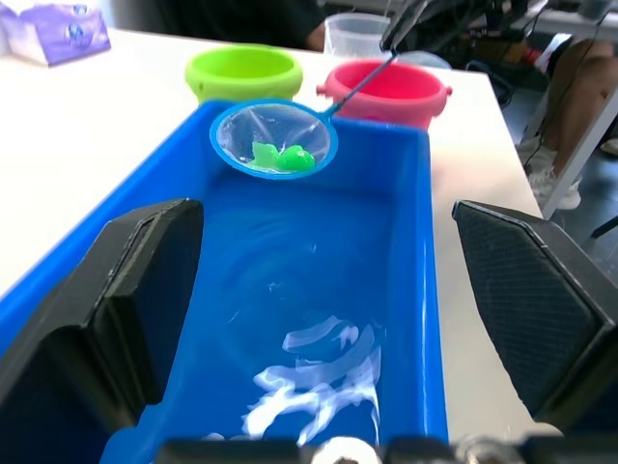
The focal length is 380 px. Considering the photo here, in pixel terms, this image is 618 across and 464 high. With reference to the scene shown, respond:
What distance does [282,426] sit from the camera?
0.195m

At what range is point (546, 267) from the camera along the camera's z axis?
6.5 cm

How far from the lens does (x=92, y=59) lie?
2.095ft

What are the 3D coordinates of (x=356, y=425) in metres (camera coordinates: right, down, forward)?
(0.025, 0.101, 0.196)

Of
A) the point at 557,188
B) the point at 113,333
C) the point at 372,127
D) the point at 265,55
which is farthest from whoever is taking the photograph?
the point at 557,188

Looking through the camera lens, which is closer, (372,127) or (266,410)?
(266,410)

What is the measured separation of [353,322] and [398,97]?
0.262 m

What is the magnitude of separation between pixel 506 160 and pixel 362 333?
1.076 ft

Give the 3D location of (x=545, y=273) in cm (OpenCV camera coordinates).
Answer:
(4.1, 0.7, 6.5)

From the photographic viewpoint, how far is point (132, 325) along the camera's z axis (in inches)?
2.35

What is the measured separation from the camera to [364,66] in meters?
0.397

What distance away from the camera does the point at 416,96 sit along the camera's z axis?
38.3 centimetres

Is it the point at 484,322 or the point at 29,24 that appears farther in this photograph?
the point at 29,24

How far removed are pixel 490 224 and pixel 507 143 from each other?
0.469 meters

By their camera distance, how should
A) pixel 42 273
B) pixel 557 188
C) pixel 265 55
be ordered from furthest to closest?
pixel 557 188 → pixel 265 55 → pixel 42 273

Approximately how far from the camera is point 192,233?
8.7 cm

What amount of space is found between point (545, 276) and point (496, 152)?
0.455m

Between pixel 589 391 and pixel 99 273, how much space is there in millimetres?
80

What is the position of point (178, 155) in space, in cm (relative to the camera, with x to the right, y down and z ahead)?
(-9.1, -5.4, 26.6)

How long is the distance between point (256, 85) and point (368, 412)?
27.0 centimetres

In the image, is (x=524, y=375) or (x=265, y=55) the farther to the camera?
(x=265, y=55)

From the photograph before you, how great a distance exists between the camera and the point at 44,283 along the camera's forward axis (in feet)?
0.572

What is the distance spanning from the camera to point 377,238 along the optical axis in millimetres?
304
